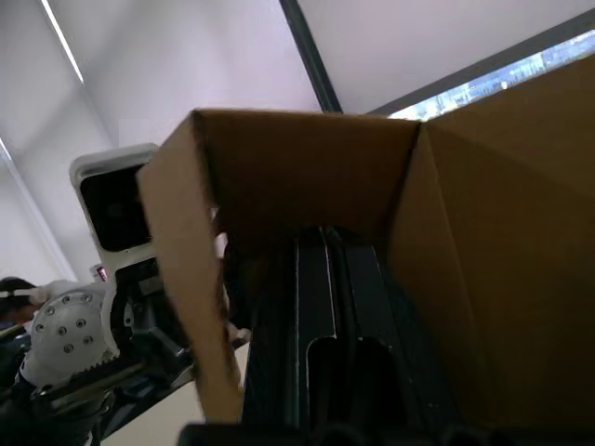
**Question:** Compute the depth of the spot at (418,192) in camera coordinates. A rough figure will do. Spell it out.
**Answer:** four inches

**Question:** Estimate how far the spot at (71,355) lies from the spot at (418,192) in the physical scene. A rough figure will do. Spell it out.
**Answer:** nine inches

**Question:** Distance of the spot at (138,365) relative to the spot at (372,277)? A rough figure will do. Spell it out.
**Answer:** five inches

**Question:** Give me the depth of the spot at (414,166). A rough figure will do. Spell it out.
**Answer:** four inches

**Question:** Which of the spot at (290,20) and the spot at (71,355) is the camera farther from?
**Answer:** the spot at (290,20)

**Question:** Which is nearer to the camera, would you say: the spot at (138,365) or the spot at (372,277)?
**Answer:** the spot at (372,277)

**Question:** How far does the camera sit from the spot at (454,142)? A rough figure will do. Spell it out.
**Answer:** four inches

